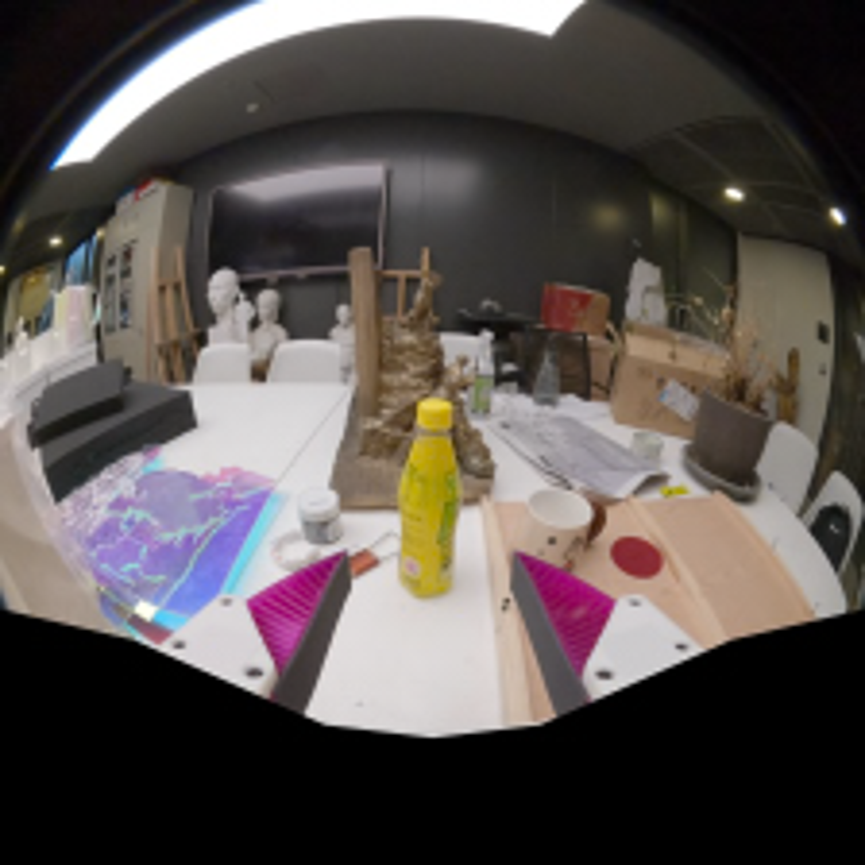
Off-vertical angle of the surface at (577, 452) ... 85°
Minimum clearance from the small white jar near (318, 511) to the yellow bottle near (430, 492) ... 12 cm
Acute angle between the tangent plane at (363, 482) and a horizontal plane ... 1°
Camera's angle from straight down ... 66°
